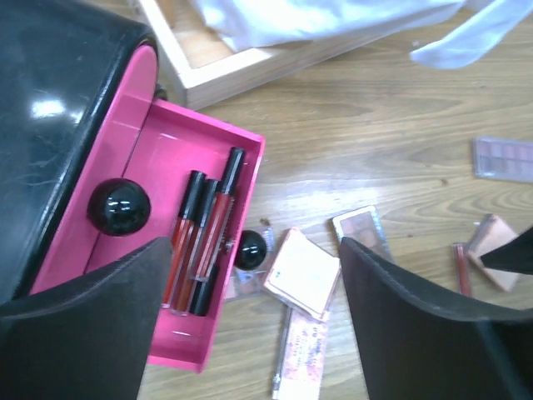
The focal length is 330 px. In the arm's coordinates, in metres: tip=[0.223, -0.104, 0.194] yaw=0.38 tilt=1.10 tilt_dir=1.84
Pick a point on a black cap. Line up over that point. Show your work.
Black cap: at (196, 178)
Going straight down, the gripper lands at: (233, 256)
Offset right in the picture ≈ -0.029 m
Offset up in the picture ≈ 0.058 m
Picture right, in the arm's axes = (cos(yaw), sin(yaw)) = (cos(0.38), sin(0.38)) = (0.929, 0.371)
Picture up, in the arm's axes = (-sin(yaw), cos(yaw)) = (-0.371, 0.929)
Move = offset right × picture right + offset up × picture up = -0.029 × (0.929, 0.371) + 0.058 × (-0.371, 0.929) = (-0.048, 0.043) m
Target = tip + move = (0.223, -0.104) + (-0.048, 0.043) = (0.175, -0.061) m
Distance to move = √((-0.048)² + 0.043²) = 0.064 m
Lined up before moving (within 0.02 m)? 0.064 ≥ 0.02, so no
